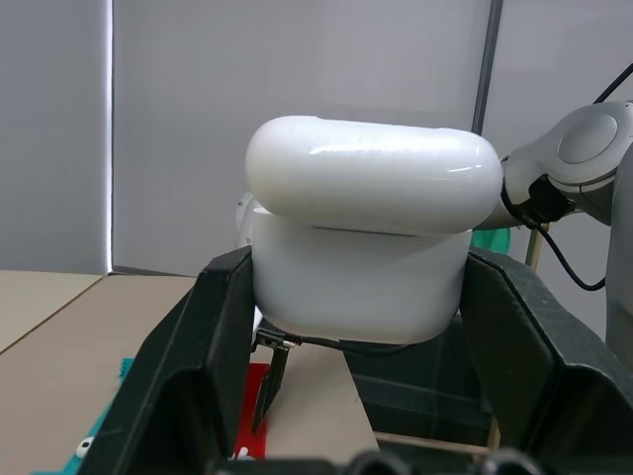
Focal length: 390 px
I'm about to grab the white case. How wide is it?
=> 50 millimetres
If I'm looking through this camera, how far away is the white case?
=> 86 millimetres
